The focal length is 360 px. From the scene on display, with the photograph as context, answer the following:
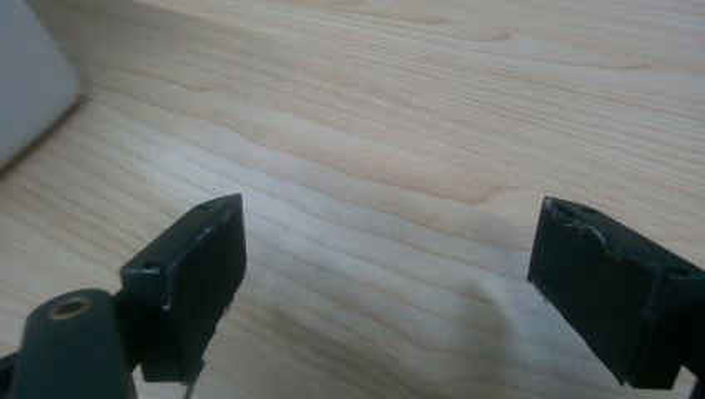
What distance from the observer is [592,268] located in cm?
7.4

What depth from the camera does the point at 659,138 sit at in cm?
14.8

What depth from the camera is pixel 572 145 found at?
146 mm

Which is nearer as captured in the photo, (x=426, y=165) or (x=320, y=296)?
(x=320, y=296)

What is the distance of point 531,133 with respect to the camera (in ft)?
0.490

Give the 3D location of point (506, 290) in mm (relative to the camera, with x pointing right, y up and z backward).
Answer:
(49, -29, -114)

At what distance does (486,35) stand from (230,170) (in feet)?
0.474

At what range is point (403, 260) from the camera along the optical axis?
12.0cm

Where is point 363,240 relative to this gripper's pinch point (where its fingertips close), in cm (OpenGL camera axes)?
(-0.5, -0.7, -1.1)

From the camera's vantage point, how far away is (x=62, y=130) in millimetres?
149

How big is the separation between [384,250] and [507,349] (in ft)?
0.153

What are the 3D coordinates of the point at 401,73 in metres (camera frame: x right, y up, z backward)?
(0.023, 0.059, -0.169)

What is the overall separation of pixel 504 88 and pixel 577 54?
4.9 centimetres

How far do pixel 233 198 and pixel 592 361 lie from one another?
0.362 ft

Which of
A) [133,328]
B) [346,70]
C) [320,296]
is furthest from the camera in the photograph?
[346,70]

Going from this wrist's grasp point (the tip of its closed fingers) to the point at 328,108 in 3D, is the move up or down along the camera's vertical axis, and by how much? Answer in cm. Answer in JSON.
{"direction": "up", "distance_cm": 4.6}

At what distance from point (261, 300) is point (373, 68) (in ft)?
0.381

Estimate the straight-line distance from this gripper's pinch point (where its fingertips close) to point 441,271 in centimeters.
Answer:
2.7

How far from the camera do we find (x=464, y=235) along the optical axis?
125mm

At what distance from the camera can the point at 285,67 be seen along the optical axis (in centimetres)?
17.1

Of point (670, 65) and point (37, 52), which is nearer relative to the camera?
point (37, 52)

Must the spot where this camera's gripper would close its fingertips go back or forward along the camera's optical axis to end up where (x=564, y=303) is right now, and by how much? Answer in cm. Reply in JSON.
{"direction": "back", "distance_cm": 3.0}

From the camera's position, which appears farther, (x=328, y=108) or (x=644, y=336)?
(x=328, y=108)

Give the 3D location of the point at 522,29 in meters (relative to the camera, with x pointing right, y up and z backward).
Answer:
(0.090, 0.089, -0.188)

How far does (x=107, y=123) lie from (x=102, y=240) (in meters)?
0.057

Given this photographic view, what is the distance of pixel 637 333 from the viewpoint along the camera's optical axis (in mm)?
65

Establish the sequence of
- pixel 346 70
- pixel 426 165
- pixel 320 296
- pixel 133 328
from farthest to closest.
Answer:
1. pixel 346 70
2. pixel 426 165
3. pixel 320 296
4. pixel 133 328
